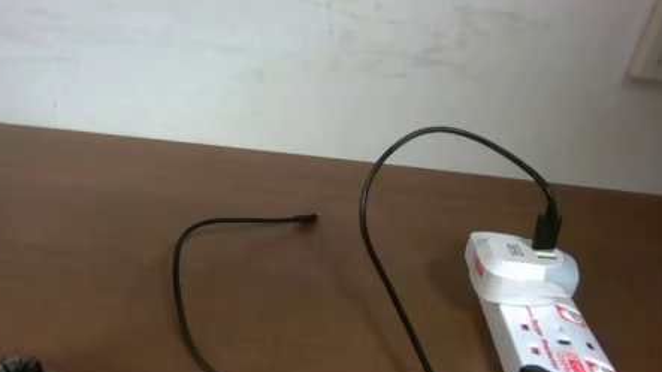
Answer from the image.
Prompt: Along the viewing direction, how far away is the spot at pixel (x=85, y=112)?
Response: 61.1 cm

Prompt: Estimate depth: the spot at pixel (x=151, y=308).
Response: 34.5 cm

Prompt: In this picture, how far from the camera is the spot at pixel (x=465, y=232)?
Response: 50.3 cm

